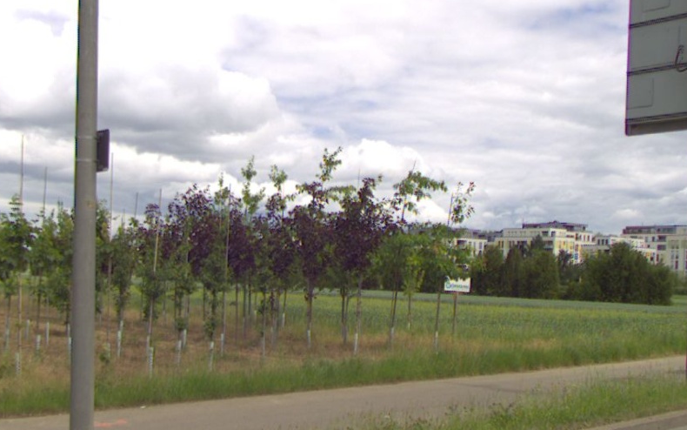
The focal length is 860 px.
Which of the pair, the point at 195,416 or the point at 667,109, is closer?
the point at 195,416

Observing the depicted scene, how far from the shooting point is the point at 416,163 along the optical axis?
2730 cm

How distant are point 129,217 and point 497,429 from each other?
808 inches

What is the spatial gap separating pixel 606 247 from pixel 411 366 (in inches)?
2435

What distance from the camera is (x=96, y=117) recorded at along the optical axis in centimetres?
624

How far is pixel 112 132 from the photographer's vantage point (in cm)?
626

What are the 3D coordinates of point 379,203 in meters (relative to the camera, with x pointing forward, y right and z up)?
(25.16, 0.96, 0.29)

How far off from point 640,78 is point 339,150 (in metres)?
14.7

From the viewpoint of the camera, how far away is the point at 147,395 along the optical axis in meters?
13.5

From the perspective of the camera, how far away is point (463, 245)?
25.9 meters

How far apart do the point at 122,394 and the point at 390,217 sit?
12752mm

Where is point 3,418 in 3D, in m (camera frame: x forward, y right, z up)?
(11.30, -4.70, -2.68)

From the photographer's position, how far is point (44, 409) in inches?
475

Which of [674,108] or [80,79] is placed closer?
[80,79]

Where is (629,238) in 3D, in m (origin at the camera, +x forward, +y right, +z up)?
(76.97, 23.96, -2.11)

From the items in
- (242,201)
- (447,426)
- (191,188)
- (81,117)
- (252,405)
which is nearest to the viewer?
(81,117)

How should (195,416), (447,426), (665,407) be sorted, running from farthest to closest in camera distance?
(195,416), (665,407), (447,426)

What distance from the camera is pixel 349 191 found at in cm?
2955

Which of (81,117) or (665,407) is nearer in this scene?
(81,117)

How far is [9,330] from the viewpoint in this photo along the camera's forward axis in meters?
30.1

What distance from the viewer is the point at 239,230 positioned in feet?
92.0

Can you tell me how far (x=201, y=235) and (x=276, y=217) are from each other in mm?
3577

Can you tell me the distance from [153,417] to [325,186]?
14776 mm
